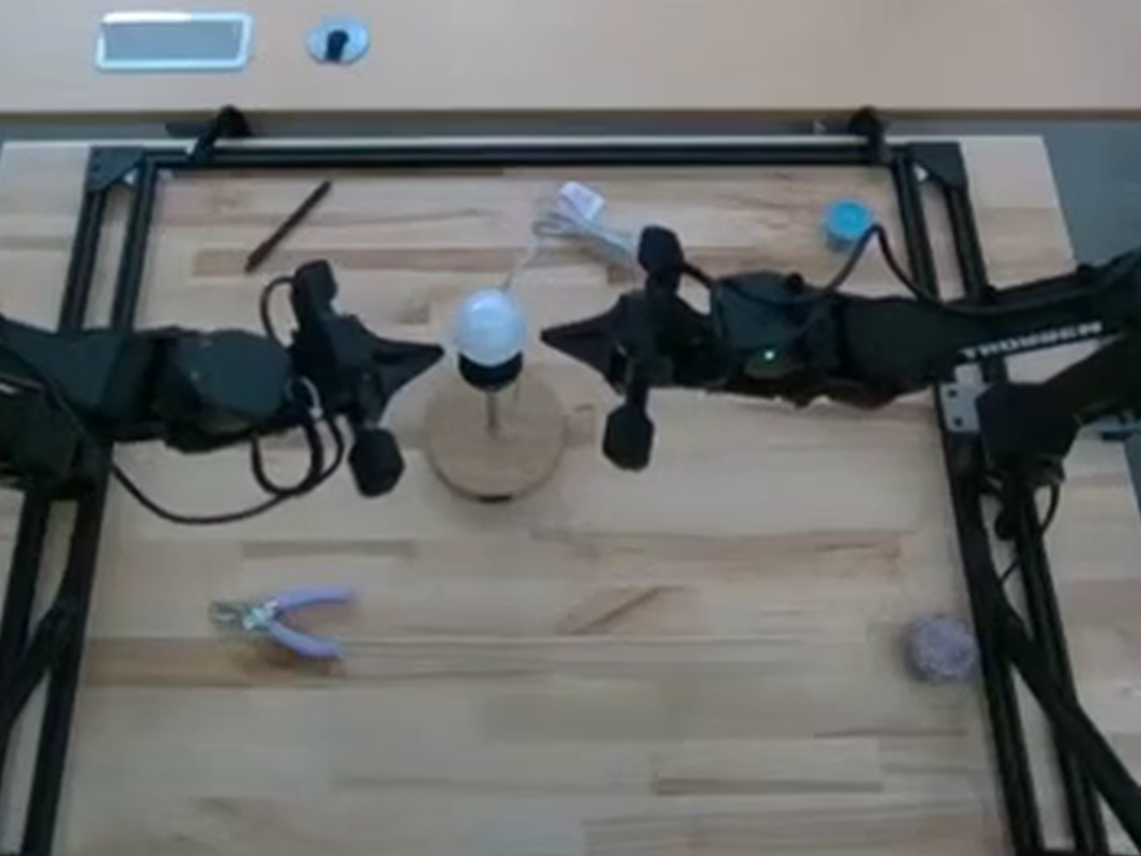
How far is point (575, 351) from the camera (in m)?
0.823
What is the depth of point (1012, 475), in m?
0.910
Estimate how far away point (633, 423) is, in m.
0.772
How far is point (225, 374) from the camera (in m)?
0.681
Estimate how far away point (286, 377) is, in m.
0.770
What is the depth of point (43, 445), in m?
0.899
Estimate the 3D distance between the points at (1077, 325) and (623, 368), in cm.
31.5
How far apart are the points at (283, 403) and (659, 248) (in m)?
0.312
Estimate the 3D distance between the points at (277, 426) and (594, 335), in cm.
25.9
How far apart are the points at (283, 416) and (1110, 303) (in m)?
0.575
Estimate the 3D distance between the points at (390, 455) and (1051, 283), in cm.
47.7
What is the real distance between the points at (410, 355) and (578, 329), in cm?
13.8
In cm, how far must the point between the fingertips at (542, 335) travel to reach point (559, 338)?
1.9
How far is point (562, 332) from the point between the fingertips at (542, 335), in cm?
2.1
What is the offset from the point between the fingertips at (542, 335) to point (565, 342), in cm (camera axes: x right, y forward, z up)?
1.8, -1.8, -0.5
